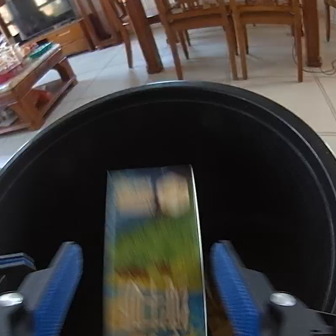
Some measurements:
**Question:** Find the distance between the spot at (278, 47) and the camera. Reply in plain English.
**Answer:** Measured from the camera, the spot at (278, 47) is 73.1 in away.

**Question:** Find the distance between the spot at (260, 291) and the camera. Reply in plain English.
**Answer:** Measured from the camera, the spot at (260, 291) is 3.1 in away.

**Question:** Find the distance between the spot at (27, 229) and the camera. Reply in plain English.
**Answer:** Measured from the camera, the spot at (27, 229) is 8.1 in away.

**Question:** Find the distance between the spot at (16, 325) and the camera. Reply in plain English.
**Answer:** Measured from the camera, the spot at (16, 325) is 2.5 in away.

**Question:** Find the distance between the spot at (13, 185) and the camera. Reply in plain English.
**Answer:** Measured from the camera, the spot at (13, 185) is 7.9 in away.

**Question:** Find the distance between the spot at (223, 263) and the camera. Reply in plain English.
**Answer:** Measured from the camera, the spot at (223, 263) is 4.1 in away.

